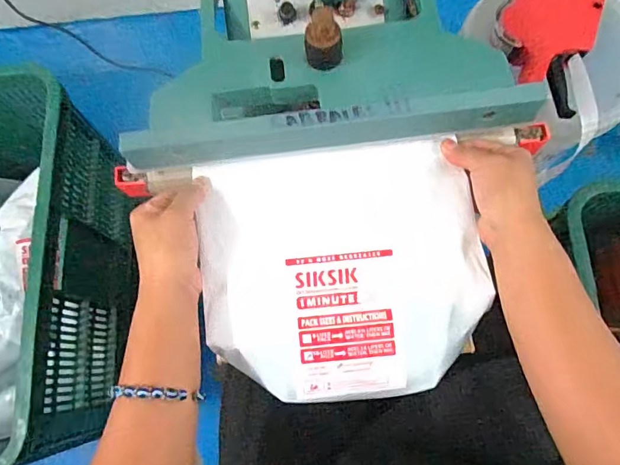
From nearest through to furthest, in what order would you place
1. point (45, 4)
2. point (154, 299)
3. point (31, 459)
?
point (154, 299) < point (31, 459) < point (45, 4)

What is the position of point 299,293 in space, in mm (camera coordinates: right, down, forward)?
(-9, 53, 389)

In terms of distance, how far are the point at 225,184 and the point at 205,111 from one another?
7.2cm

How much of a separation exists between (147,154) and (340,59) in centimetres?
18.4

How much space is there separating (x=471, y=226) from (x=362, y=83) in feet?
0.52

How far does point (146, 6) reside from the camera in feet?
4.10

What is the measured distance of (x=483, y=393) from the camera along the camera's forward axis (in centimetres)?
44.4

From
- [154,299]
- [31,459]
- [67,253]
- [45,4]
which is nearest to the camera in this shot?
[154,299]

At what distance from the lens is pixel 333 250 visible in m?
0.40

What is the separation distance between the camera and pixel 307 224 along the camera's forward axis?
409mm

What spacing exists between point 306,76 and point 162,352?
0.838ft

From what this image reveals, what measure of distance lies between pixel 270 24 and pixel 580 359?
0.39 metres

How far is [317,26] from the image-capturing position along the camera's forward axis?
1.164 ft

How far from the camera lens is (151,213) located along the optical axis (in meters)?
0.38

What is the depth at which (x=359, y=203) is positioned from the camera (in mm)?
414

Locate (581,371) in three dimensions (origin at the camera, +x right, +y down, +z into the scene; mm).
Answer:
(197, 101, 325)

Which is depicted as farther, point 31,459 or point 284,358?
point 31,459

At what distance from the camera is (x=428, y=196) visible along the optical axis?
406 mm

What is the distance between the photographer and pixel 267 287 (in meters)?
0.39

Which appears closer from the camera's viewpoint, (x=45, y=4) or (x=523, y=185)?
(x=523, y=185)

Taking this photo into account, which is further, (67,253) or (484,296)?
(67,253)

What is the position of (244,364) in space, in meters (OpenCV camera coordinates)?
(-0.056, 0.113, 0.380)

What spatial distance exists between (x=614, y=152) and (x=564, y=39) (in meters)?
0.89
